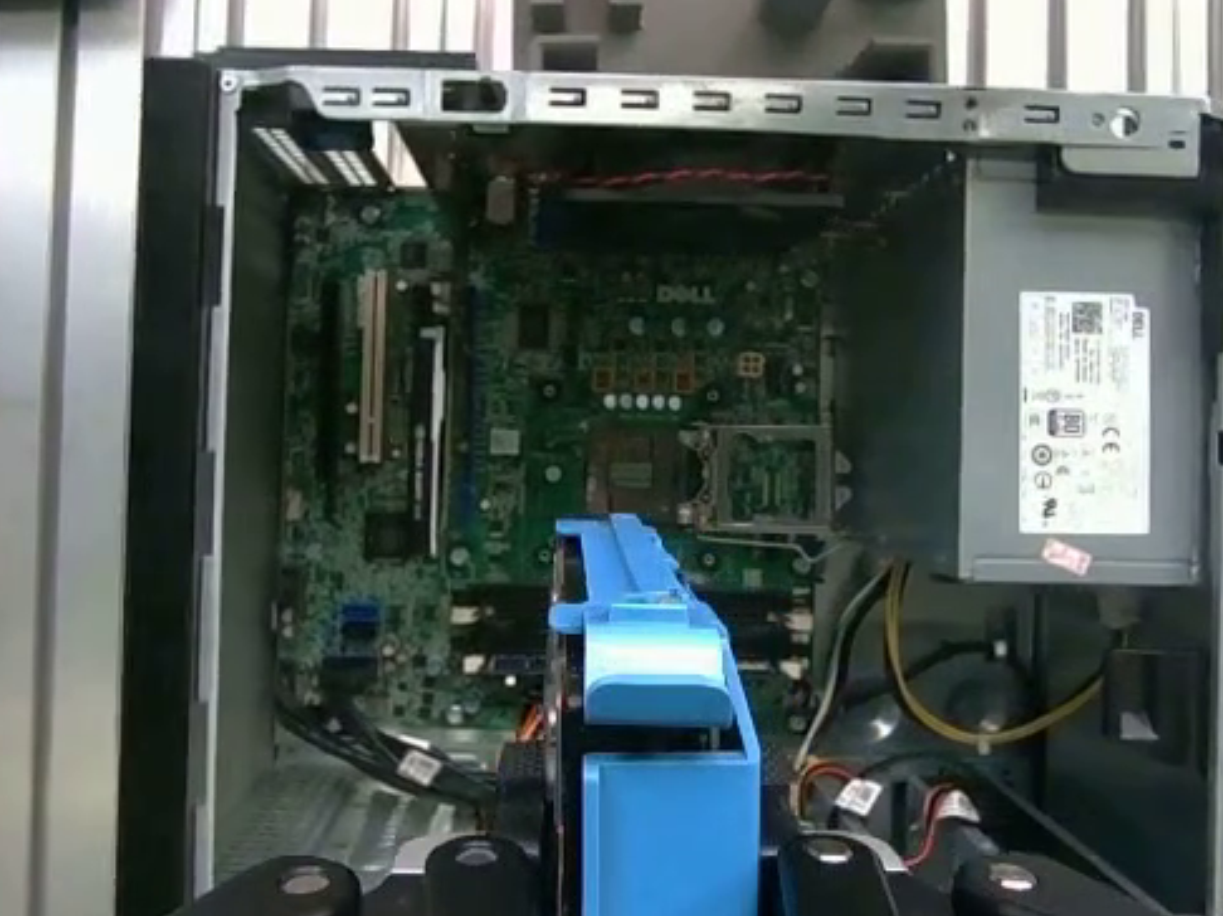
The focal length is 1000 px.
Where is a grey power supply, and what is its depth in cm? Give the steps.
Pixel: (1030, 391)
Opposite edges: (1022, 579), (1032, 164)
Size in pixels = √((1032 − 1022)² + (579 − 164)²) = 415 px
True size ≈ 13.4 cm
Distance from the camera = focal length × true size ÷ size in pixels = 1000 × 13.4 ÷ 415 = 32.3 cm
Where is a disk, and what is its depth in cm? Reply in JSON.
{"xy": [653, 768], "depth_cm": 12.0}
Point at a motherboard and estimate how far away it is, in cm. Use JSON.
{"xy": [577, 421], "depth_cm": 45.8}
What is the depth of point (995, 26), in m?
0.487
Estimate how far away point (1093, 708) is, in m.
0.409
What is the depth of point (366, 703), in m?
0.451
